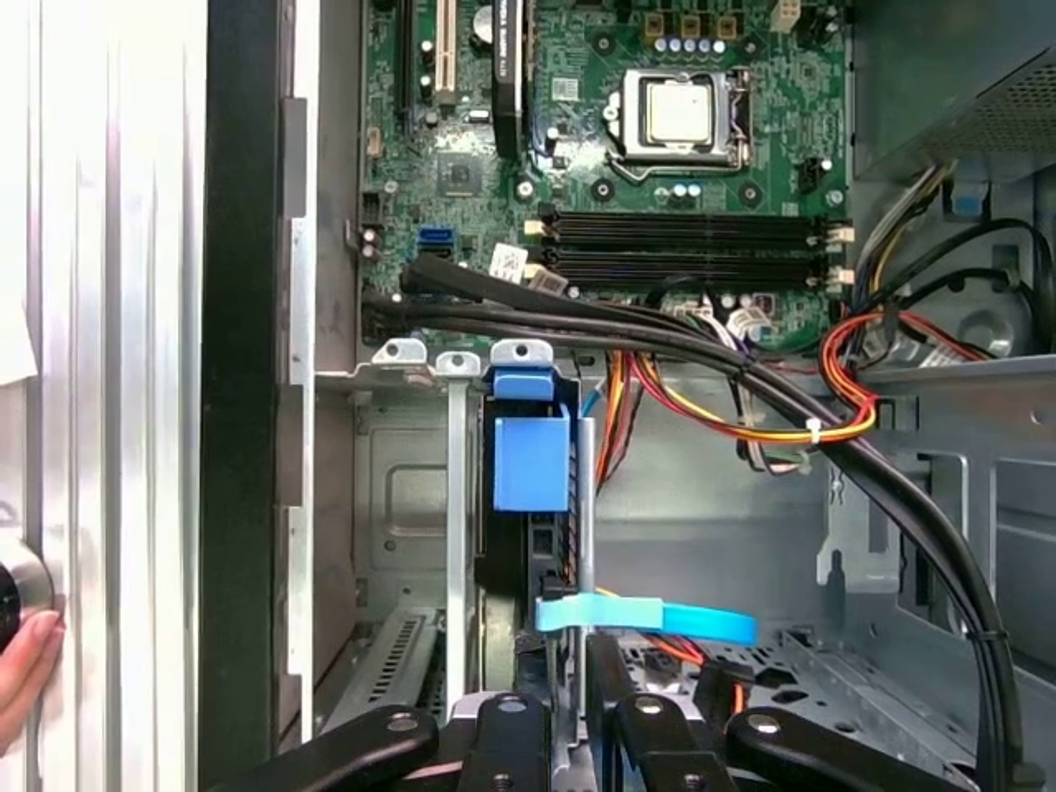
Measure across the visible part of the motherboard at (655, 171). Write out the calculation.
Actual size ~ 24.5 cm
Edge pixels: (365, 165), (847, 175)
Apparent size = sqrt((847 - 365)**2 + (175 - 165)**2) = 482 px
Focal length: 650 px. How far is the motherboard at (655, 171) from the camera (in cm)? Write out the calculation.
Depth = focal length * actual size / apparent size = 650 * 24.5 / 482 = 33.0 cm
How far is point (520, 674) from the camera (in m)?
0.186
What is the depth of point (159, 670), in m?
0.334
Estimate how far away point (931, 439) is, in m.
0.266
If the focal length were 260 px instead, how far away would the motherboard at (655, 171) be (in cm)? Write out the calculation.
Depth = focal length * actual size / apparent size = 260 * 24.5 / 482 = 13.2 cm
